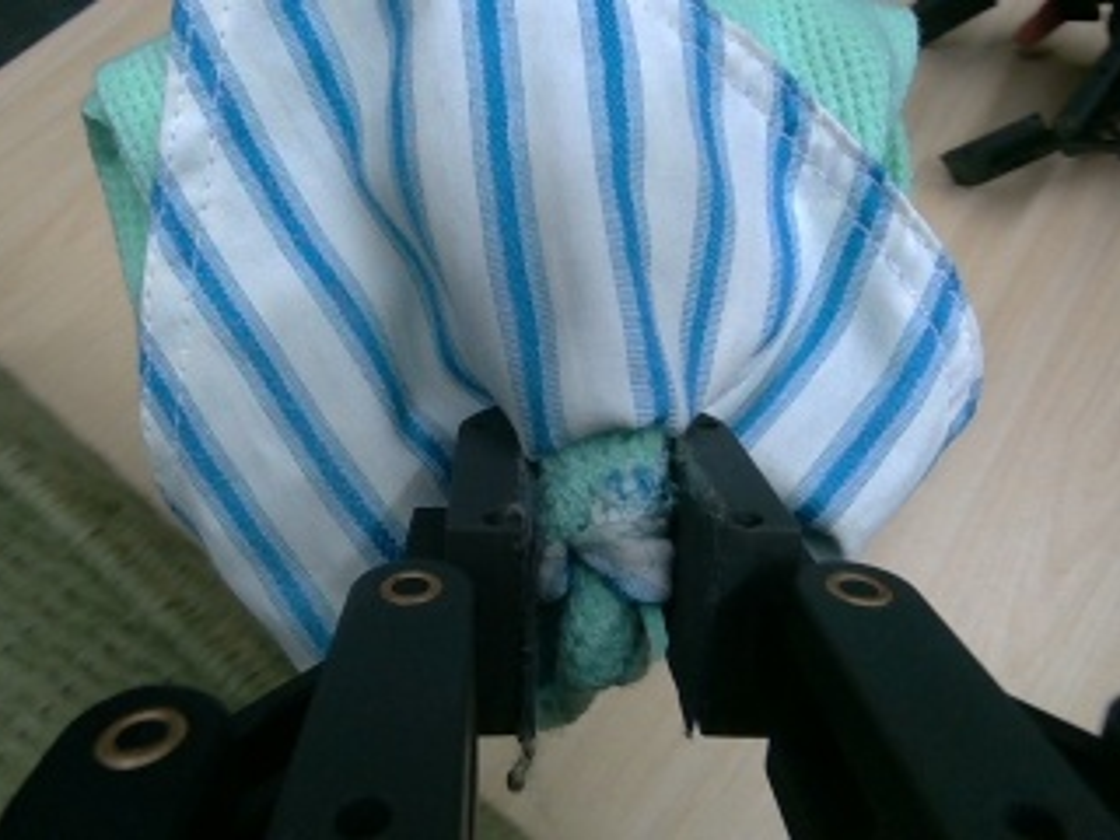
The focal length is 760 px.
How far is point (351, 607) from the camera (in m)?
0.068
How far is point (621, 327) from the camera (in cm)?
8.8
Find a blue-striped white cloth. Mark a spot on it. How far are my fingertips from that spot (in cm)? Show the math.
Where the fingertips would meet: pixel (586, 470), depth ≈ 11.4 cm
Blue-striped white cloth: pixel (519, 204), depth ≈ 8.5 cm
Forward = object depth - fingertip depth = 8.5 - 11.4 = -2.9 cm
Right of the fingertips ≈ -1.0 cm
Down from the fingertips ≈ -3.2 cm
Straight-line distance = sqrt(forward^2 + right^2 + down^2) = sqrt((-2.9)^2 + (-1.0)^2 + (-3.2)^2) = 4.4 cm
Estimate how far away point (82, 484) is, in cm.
20.5
